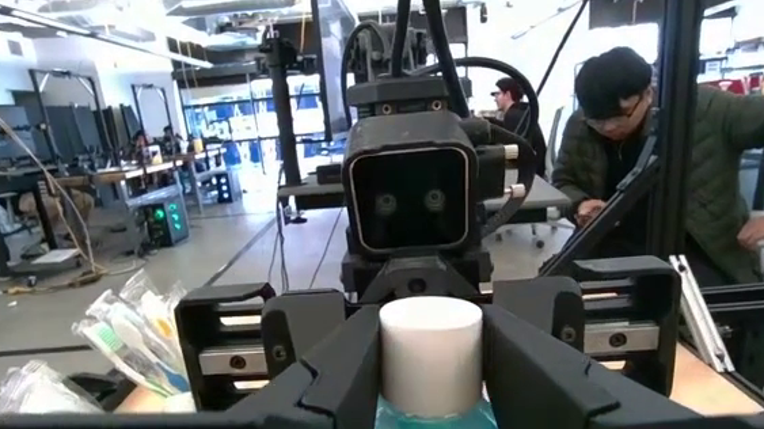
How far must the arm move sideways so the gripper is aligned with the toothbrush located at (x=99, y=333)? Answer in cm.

24.6 cm left

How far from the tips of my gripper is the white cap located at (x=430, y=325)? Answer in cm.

2.0 cm

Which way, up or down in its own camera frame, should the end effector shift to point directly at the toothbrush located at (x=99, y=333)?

down

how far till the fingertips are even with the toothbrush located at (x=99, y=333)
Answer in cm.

21.1 cm

